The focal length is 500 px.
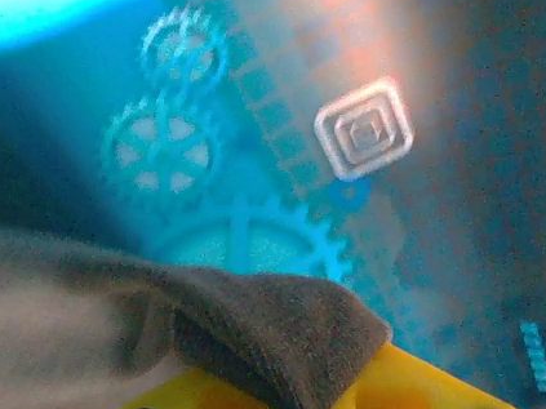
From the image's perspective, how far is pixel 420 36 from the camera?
46.0cm

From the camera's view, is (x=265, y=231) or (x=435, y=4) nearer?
(x=435, y=4)

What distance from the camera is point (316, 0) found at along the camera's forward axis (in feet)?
1.42

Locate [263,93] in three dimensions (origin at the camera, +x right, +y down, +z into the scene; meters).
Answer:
(-0.008, -0.106, 0.475)

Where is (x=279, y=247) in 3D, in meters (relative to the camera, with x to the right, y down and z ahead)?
(0.008, 0.048, 0.578)

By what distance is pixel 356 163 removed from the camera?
53.0cm

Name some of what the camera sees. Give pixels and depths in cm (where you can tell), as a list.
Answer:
- blue gear-printed backdrop (322, 56): 46.1 cm
- t-shirt (91, 302)

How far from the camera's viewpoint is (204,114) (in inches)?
18.83

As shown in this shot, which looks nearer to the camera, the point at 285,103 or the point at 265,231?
the point at 285,103

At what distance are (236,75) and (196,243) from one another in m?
0.20

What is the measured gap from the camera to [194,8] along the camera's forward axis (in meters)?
0.42

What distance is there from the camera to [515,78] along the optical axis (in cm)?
49.5

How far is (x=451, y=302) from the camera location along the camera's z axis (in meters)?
0.66

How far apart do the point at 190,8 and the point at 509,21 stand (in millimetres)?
302

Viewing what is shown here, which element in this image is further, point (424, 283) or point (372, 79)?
point (424, 283)

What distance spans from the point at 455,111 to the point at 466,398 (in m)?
0.49

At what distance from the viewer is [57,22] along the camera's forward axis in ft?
1.37
